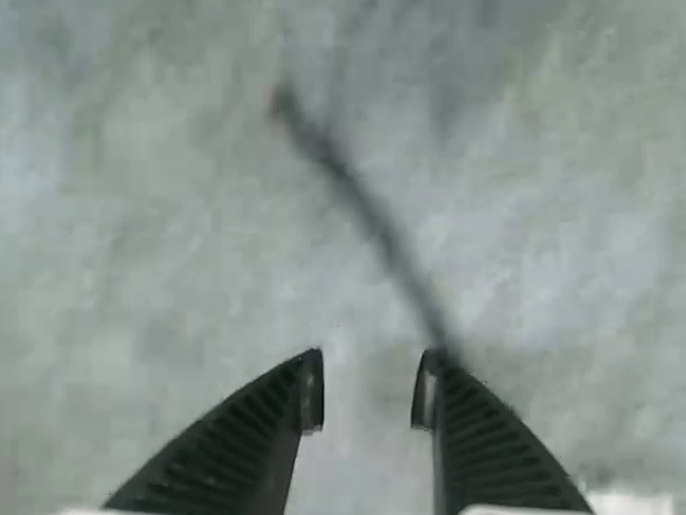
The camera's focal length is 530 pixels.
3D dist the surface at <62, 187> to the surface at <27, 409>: 3.2 in
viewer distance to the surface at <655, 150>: 4.7 in
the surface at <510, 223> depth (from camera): 5.2 in
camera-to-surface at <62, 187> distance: 5.4 in
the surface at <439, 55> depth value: 4.6 in
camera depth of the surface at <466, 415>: 3.8 in
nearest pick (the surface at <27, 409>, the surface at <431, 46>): the surface at <431, 46>
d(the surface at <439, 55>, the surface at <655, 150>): 2.2 in
